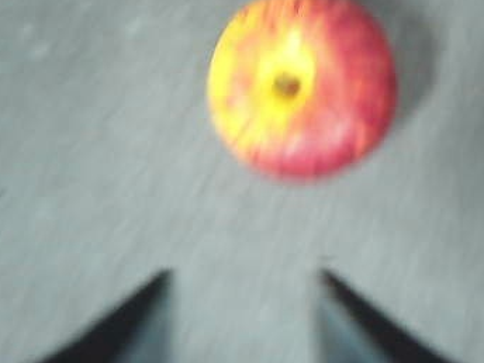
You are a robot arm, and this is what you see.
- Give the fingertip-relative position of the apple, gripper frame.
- Travel 0.020 m right, 0.016 m up and 0.111 m forward.
